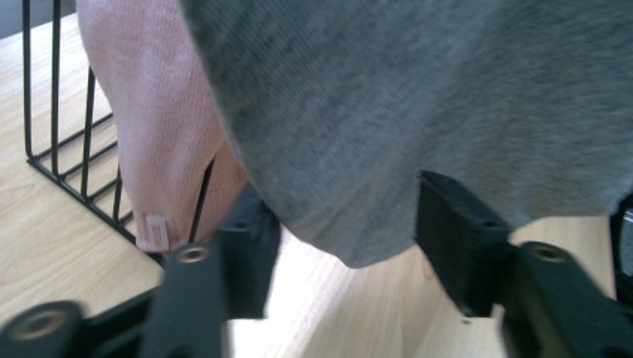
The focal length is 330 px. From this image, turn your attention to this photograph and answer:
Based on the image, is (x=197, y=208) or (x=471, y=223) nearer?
(x=471, y=223)

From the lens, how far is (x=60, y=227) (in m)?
0.218

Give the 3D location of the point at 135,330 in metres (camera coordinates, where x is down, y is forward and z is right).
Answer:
(0.031, 0.066, -0.037)

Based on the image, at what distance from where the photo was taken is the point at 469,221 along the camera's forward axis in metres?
0.071

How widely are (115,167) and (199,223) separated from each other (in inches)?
4.25

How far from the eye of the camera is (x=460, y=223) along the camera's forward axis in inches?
2.91

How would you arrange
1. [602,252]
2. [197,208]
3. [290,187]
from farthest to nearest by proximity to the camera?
[602,252] → [197,208] → [290,187]

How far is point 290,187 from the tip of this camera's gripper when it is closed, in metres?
0.030

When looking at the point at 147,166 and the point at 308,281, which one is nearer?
the point at 147,166

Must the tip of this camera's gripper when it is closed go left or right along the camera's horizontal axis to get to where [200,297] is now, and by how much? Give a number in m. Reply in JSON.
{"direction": "left", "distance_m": 0.031}

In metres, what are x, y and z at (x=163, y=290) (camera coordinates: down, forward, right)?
(0.021, 0.062, -0.030)

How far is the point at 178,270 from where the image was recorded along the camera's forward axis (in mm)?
67

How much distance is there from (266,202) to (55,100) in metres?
0.209

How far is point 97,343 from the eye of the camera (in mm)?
63

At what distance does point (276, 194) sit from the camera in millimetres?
86

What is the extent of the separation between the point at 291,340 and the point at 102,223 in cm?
15.4

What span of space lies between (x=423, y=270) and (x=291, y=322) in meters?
0.102

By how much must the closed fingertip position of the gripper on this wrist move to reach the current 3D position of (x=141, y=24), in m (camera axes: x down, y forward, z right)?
(-0.073, 0.023, -0.084)

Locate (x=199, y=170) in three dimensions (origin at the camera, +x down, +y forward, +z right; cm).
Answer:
(-0.4, 17.0, -6.2)

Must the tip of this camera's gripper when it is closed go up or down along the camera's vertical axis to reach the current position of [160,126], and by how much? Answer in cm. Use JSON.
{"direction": "up", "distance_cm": 3.2}

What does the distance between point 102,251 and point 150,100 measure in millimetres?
125

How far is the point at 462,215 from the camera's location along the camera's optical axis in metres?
0.074

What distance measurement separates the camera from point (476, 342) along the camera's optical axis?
209mm

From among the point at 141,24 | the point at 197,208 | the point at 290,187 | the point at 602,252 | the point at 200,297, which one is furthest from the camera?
the point at 602,252

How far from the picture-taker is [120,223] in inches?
8.78
